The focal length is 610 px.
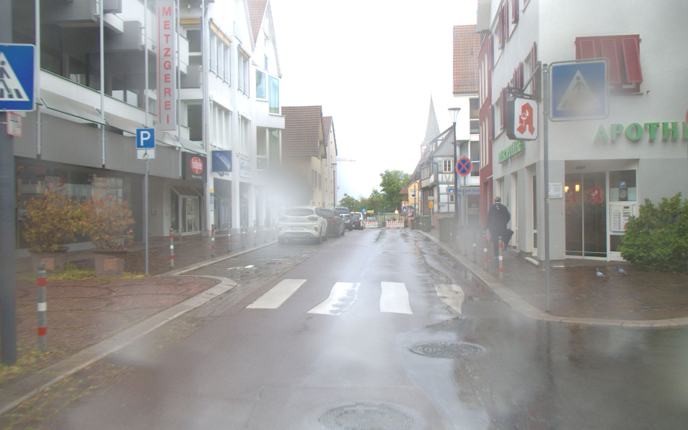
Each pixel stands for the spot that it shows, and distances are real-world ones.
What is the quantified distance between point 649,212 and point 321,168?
5151 centimetres

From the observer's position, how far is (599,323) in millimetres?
7811

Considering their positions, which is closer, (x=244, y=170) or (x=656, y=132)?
(x=656, y=132)

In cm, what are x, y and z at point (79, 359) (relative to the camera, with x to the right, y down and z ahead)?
(-265, 137, 613)

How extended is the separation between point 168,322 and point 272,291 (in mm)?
3011

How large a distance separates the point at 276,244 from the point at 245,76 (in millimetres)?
15596

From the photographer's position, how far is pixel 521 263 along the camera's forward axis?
15644 millimetres

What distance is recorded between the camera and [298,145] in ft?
184

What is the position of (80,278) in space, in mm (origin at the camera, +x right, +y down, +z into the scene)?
(-5347, 1225, 12452)

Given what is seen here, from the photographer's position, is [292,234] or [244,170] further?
[244,170]

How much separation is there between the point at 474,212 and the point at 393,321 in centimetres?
3829

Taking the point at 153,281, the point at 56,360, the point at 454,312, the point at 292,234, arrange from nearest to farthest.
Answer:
1. the point at 56,360
2. the point at 454,312
3. the point at 153,281
4. the point at 292,234

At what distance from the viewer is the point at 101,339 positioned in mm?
7038

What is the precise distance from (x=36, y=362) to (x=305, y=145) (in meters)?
50.9

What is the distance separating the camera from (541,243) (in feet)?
47.4

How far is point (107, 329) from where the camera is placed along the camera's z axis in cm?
771

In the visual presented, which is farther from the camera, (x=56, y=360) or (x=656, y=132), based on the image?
(x=656, y=132)

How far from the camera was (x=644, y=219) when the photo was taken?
43.2ft

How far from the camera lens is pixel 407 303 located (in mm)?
10058

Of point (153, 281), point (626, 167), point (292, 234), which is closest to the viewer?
point (153, 281)

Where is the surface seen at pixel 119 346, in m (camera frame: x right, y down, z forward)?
(-2.43, 1.36, 6.64)

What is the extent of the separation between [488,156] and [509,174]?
690cm

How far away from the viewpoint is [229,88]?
33664 millimetres
